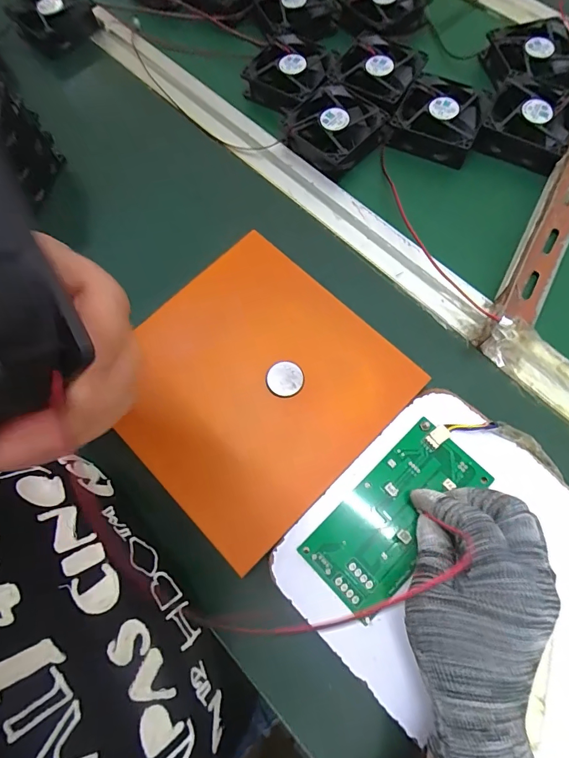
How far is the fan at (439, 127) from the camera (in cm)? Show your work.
Edge pixels: (397, 108), (477, 135)
Real size ≈ 8.5 cm
Size in the image = √((477 − 397)² + (135 − 108)²) = 84 px
Focal length ≈ 400 px
Distance = focal length × real size ÷ size in the image = 400 × 8.5 ÷ 84 = 40.5 cm
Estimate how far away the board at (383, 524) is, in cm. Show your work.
Edge pixels: (460, 450), (329, 589)
Real size ≈ 13.5 cm
Size in the image = √((460 − 329)² + (589 − 450)²) = 191 px
Distance = focal length × real size ÷ size in the image = 400 × 13.5 ÷ 191 = 28.3 cm
